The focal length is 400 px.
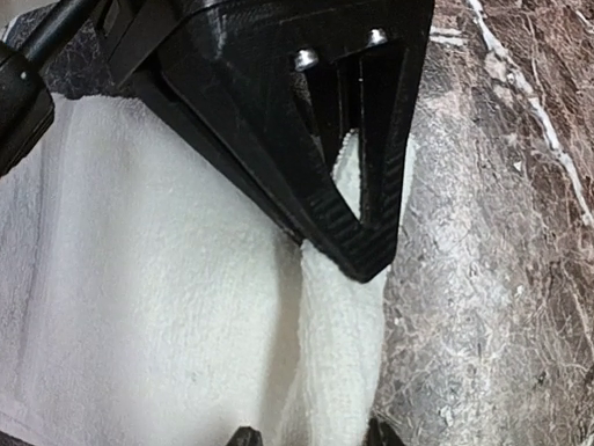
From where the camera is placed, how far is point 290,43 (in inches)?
2.54

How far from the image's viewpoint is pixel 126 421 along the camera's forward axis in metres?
0.11

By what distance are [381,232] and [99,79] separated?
128 mm

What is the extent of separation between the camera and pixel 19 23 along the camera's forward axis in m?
0.15

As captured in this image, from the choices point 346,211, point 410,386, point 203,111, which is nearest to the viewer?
point 203,111

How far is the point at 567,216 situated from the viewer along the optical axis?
0.13 metres

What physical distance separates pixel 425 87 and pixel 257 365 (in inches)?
4.62

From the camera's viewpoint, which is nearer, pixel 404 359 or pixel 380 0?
pixel 380 0

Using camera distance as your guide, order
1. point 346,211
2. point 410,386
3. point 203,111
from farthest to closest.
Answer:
point 410,386
point 346,211
point 203,111

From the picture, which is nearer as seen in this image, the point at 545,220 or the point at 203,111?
the point at 203,111

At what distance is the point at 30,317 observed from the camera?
121 millimetres

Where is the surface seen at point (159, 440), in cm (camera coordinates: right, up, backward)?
(-4.5, -7.0, -11.0)

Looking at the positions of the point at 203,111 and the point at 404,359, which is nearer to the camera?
the point at 203,111

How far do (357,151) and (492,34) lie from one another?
10.5cm

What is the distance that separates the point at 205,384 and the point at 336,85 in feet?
0.31

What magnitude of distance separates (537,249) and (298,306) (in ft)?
0.30

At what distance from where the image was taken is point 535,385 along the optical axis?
0.388ft

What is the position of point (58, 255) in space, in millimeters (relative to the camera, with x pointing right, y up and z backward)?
(-86, -11, -126)

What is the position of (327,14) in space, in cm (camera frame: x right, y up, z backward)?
(0.5, 3.9, -6.7)

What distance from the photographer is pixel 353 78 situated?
10.0cm

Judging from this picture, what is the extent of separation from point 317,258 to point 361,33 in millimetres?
60

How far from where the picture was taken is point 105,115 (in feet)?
0.45

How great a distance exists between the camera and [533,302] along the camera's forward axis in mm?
125
